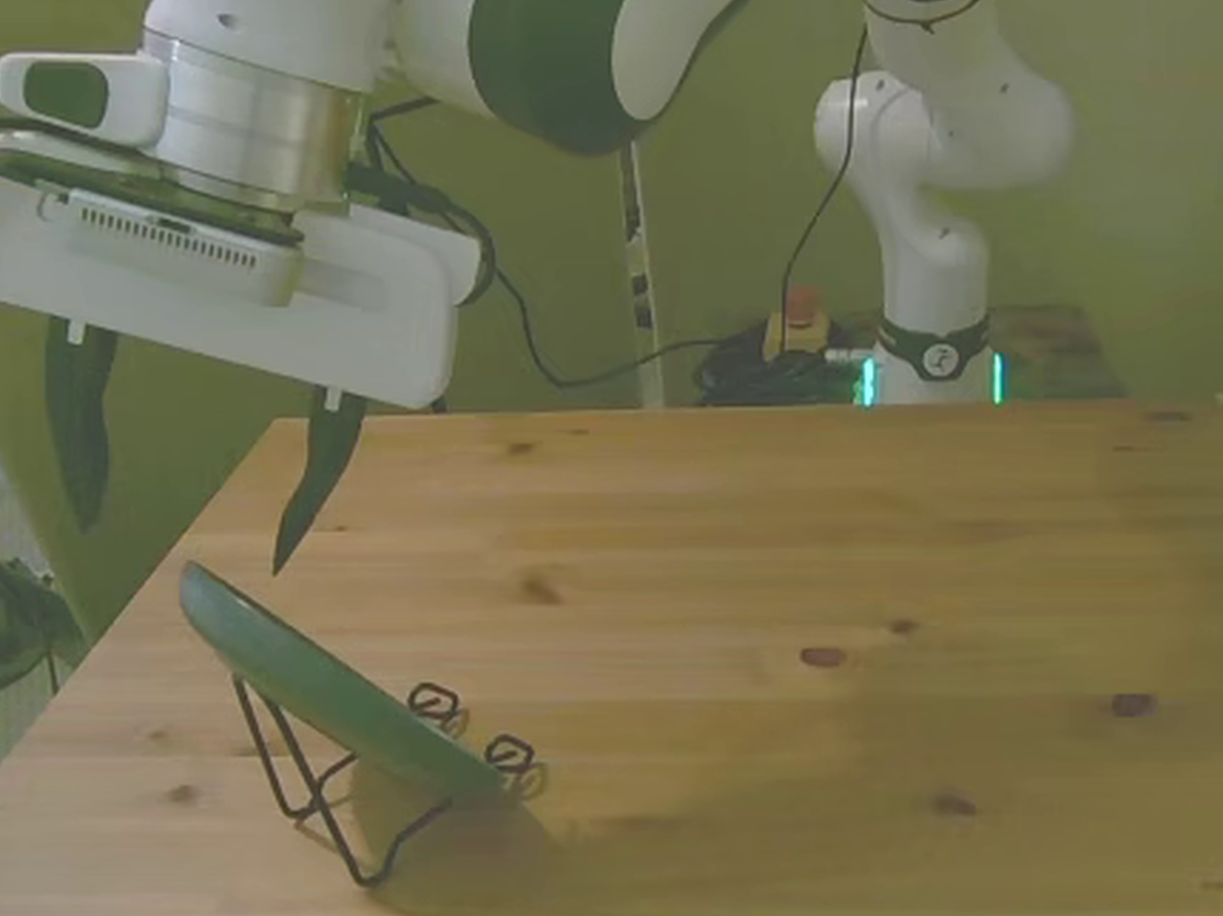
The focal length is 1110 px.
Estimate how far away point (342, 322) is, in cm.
47.6
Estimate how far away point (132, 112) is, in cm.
42.4
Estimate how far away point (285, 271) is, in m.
0.470
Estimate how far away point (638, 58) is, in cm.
45.8
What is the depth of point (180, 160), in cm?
42.8
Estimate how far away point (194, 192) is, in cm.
44.2
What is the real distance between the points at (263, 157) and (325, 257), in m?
0.049
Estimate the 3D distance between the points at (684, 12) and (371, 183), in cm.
15.3
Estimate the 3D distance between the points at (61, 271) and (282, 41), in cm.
14.1
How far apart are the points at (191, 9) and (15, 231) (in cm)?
12.6
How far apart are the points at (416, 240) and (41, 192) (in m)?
0.150
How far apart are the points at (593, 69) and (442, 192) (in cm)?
8.6
